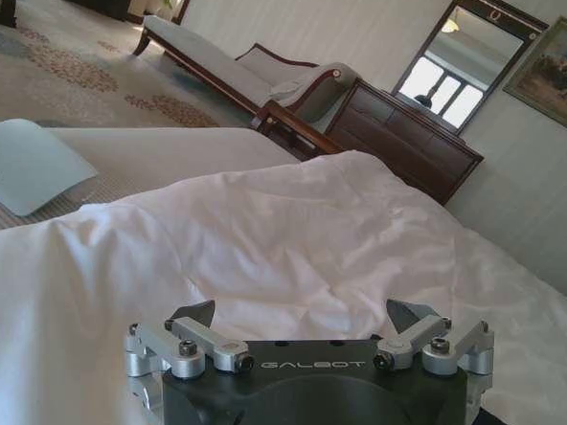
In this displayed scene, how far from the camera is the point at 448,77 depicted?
3062 mm

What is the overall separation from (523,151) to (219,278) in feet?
10.73

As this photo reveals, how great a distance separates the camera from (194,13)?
3.76 m

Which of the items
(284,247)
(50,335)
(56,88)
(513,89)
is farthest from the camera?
(513,89)

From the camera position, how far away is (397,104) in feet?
9.38

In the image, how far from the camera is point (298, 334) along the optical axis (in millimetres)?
412

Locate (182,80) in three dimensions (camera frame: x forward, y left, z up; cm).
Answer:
(342.0, 91.0, 118.6)

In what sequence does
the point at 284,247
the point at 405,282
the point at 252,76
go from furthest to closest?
the point at 252,76, the point at 405,282, the point at 284,247

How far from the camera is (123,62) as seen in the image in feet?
9.65

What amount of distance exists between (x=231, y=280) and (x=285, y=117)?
139.1 centimetres

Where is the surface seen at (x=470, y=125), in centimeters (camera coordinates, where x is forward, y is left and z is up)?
(309.1, -152.3, 70.5)

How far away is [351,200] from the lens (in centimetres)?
95.2

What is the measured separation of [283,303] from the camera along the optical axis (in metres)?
0.46

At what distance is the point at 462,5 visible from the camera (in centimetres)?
291.2

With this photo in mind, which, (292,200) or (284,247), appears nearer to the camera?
(284,247)

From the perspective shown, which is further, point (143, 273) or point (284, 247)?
point (284, 247)

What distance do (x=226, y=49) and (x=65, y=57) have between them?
65.29 inches

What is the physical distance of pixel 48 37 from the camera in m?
2.54

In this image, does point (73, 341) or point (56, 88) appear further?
point (56, 88)

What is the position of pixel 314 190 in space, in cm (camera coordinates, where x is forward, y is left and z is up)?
(82.8, -6.7, 4.9)

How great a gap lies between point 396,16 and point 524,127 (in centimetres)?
134.9

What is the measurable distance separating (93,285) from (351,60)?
339.8 cm

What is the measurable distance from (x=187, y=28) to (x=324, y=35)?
1.43 metres
